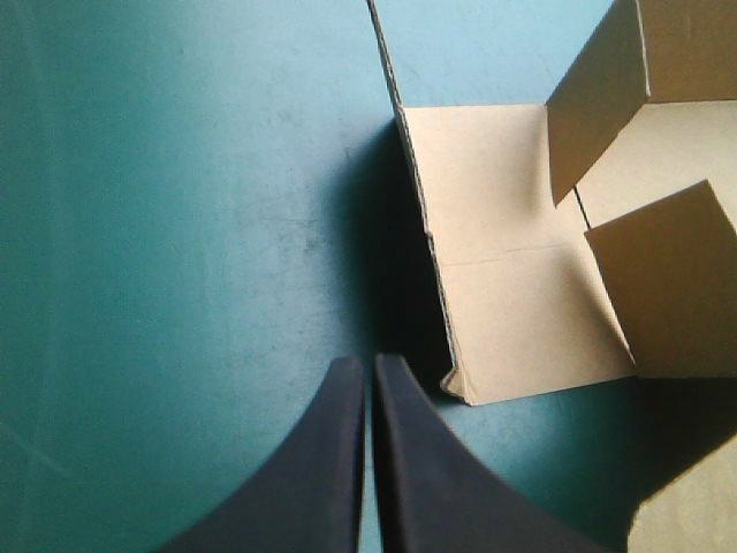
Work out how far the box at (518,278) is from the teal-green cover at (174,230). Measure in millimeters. I'd say 194 millimeters.
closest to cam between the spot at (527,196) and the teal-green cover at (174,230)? It looks like the teal-green cover at (174,230) is nearer.
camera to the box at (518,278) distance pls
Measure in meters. I'd say 0.333 meters.
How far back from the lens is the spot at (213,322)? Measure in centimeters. 28.6 centimeters or so.
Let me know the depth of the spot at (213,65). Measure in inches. About 13.4 inches from the camera.
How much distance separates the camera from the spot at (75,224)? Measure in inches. It's about 11.4 inches away.
